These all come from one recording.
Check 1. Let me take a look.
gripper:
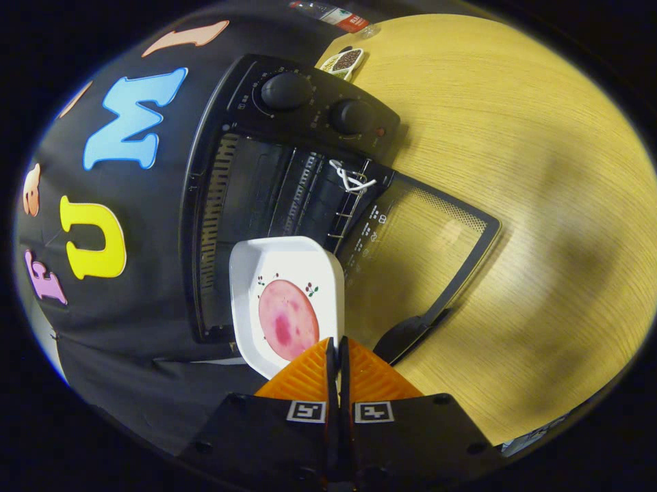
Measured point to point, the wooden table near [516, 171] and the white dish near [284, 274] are 220 mm apart.
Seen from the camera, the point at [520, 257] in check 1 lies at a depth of 119 mm.
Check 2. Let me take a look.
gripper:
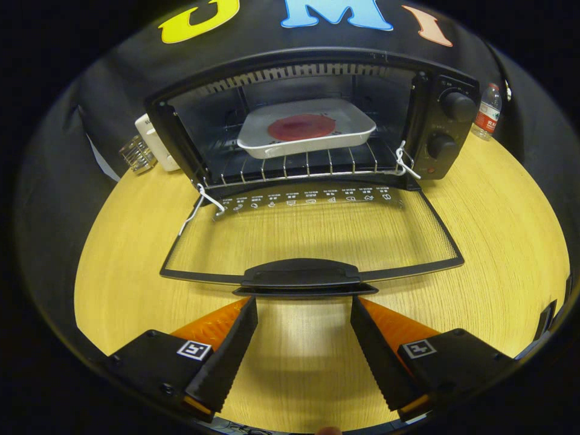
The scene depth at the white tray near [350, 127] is 201 mm.
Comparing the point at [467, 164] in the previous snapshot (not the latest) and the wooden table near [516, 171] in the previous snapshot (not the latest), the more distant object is the point at [467, 164] in the previous snapshot (not the latest).
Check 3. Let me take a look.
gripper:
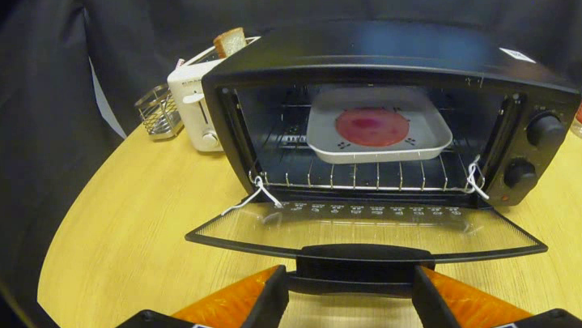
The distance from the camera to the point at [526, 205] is 218 mm.
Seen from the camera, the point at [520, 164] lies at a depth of 159 mm.
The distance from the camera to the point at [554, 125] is 116 mm.
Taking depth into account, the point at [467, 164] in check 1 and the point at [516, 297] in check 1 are 135 mm apart.
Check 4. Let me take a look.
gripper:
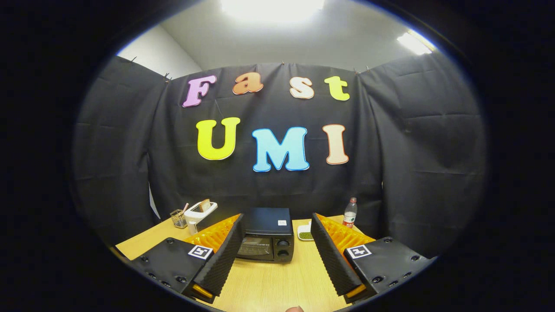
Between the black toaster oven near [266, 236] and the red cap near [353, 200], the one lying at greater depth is the red cap.
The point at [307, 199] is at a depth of 864 mm.
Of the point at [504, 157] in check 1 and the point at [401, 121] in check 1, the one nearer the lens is the point at [504, 157] in check 1.
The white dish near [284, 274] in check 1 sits 178 mm from the camera.
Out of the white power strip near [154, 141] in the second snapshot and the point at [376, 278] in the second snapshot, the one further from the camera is the white power strip near [154, 141] in the second snapshot.
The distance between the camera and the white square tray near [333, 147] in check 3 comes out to 261 mm.
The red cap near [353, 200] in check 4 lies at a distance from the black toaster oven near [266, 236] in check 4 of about 441 mm.
